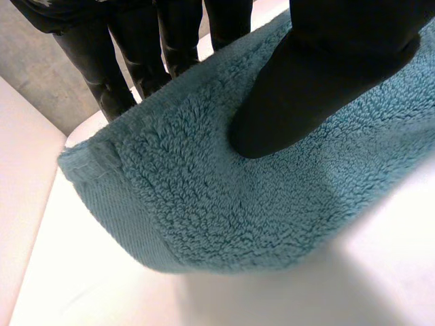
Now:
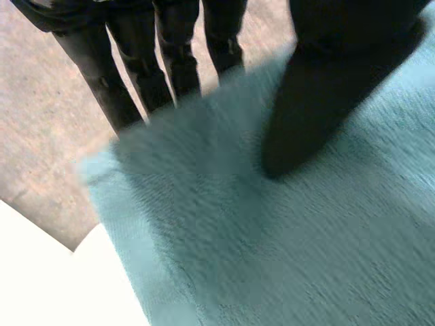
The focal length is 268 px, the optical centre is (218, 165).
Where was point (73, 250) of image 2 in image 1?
[67, 135]
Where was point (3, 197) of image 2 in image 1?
[12, 84]
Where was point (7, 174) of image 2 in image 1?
[14, 65]
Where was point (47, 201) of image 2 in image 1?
[46, 93]
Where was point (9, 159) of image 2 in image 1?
[16, 52]
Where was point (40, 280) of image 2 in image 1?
[47, 147]
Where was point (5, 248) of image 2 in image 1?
[21, 121]
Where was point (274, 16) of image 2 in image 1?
out of view
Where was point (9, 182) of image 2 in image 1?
[16, 72]
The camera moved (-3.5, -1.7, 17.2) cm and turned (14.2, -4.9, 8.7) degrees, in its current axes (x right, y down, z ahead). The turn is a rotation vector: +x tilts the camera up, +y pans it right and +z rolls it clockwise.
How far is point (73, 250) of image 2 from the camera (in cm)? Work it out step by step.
In image 1: (67, 135)
Lens distortion: small
Without the rotation = (67, 135) rotated by (-14.2, 4.9, -8.7) degrees = (96, 222)
Shift in y = 222 − 250 = -28 px
Pixels from centre = 222 − 165 = 57 px
Depth = (focal length × move down − pixels from centre × move ahead) ÷ shift = (268 × (-1.7) − 57 × 17.2) ÷ (-28) = (-455.6 − 980.4) ÷ (-28) = -1436 ÷ (-28) = 51.3 cm
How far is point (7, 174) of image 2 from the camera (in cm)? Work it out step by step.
In image 1: (14, 65)
Lens distortion: small
Without the rotation = (14, 65) rotated by (-14.2, 4.9, -8.7) degrees = (49, 165)
Shift in x = 49 − 7 = 42 px
Pixels from centre = 49 − 218 = -169 px
Depth = (focal length × move right − pixels from centre × move ahead) ÷ shift = (268 × (-3.5) − (-169) × 17.2) ÷ 42 = (-938 − (-2906.8)) ÷ 42 = 1968.8 ÷ 42 = 46.9 cm
